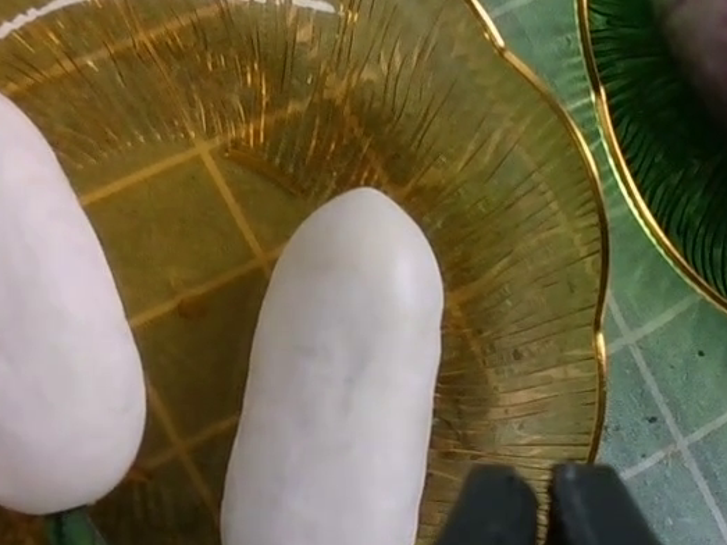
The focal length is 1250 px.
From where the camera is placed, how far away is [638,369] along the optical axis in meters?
0.42

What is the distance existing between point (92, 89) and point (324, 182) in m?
0.07

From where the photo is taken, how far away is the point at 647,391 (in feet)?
1.37

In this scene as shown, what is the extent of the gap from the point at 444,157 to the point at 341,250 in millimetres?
65

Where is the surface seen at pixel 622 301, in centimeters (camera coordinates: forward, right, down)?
(41.7, 8.7, 1.0)

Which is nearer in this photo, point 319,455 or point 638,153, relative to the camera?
point 319,455

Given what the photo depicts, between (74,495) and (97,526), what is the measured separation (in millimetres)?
35

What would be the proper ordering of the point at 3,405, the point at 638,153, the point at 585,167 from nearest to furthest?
the point at 3,405
the point at 585,167
the point at 638,153

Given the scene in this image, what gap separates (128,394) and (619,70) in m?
0.20

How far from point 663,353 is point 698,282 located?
0.132 feet

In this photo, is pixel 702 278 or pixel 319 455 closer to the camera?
pixel 319 455

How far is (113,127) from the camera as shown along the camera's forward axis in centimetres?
39.2

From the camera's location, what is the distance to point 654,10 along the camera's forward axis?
1.396ft

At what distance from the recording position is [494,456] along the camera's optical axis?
1.301 ft

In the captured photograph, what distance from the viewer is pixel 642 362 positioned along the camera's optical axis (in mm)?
416

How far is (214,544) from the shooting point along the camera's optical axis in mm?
381

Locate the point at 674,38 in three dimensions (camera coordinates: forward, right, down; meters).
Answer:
(0.421, 0.107, -0.081)

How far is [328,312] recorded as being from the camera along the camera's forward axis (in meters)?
0.35

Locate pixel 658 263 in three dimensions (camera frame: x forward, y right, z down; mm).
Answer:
(426, 102, -3)

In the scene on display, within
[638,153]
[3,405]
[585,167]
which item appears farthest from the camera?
[638,153]

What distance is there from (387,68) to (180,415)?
125 millimetres

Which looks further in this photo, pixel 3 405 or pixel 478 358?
pixel 478 358

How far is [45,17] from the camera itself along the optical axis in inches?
14.60
